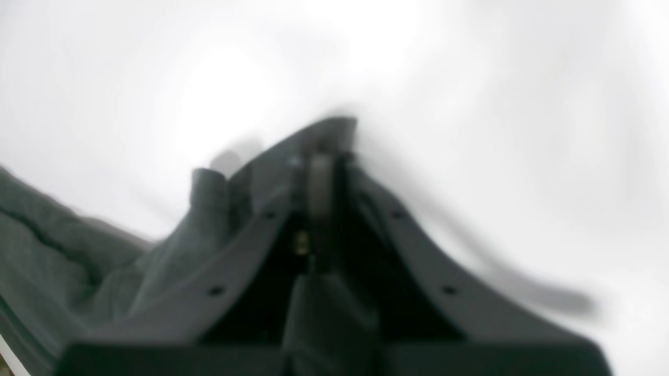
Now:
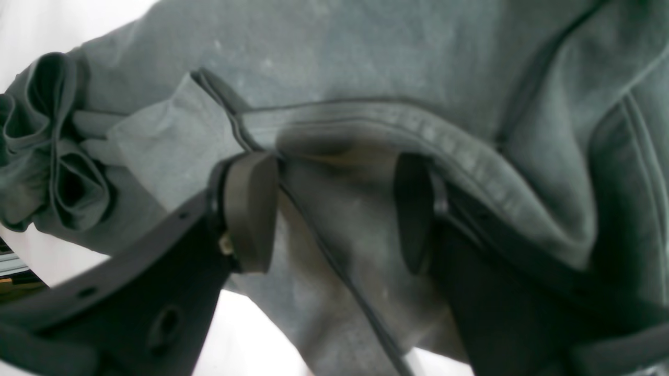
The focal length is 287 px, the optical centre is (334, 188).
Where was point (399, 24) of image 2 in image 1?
out of view
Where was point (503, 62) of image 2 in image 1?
out of view
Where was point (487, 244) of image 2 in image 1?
on the gripper
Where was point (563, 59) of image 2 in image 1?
out of view
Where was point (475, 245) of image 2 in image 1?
on the gripper
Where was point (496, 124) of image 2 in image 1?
out of view
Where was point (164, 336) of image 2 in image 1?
on the gripper
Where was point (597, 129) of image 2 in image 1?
out of view
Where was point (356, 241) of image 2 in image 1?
out of view
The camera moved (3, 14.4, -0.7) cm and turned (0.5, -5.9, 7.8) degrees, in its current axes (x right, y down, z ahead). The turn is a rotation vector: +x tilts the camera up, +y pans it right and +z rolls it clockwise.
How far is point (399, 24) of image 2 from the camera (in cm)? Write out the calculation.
In image 1: out of view, so can't triangulate
Depth ≈ 9.8 cm
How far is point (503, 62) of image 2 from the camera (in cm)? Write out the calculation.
In image 1: out of view, so can't triangulate
Depth ≈ 8.7 cm
